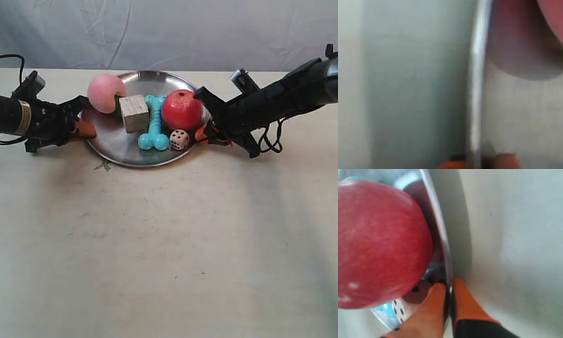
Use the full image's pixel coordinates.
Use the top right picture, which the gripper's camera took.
1. Measure point (x=481, y=168) to point (x=505, y=154), straight line. Answer in cm.
about 1.5cm
2. So how far away from us is point (x=420, y=24) in this picture? Answer in cm.
about 11.6cm
3. the depth at point (x=393, y=45)? Answer in cm.
about 11.0cm
4. Give me the depth of point (x=481, y=168). Answer in cm.
about 10.4cm
5. Point (x=393, y=45) is how far from point (x=353, y=112)? Answer in cm.
about 2.0cm
6. So how far away from us is point (x=355, y=41) in this picture? Answer in cm.
about 10.3cm
